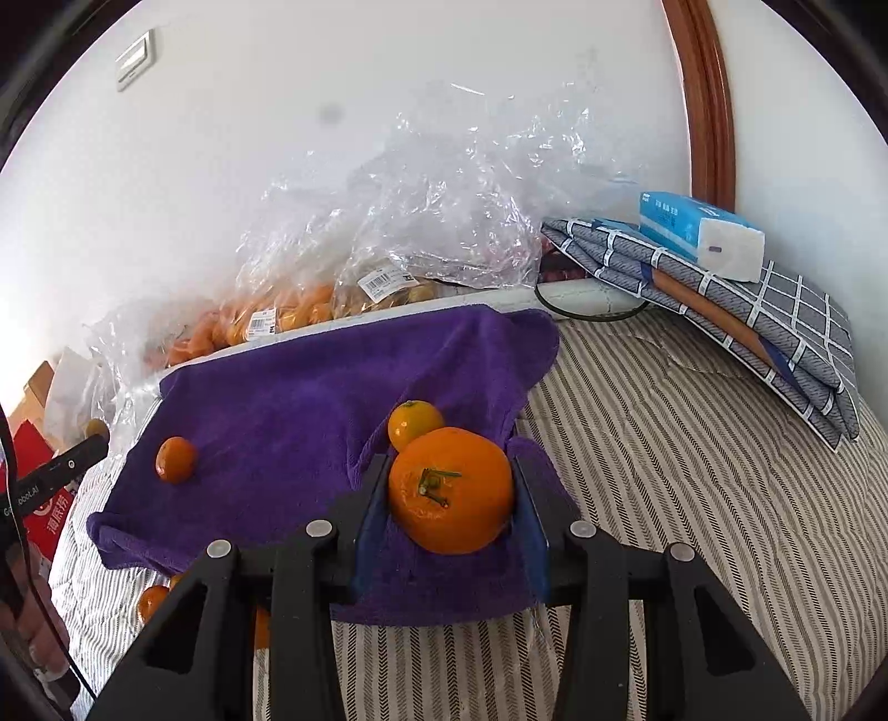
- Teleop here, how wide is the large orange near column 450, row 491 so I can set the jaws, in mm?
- Somewhere near 38 millimeters.
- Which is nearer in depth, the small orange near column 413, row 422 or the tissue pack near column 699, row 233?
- The small orange is closer.
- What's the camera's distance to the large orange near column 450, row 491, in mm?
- The large orange near column 450, row 491 sits about 94 millimeters away.
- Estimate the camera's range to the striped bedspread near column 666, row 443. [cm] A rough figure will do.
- 17 centimeters from the camera.
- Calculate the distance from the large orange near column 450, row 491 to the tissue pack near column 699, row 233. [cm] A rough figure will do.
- The distance is about 29 centimeters.
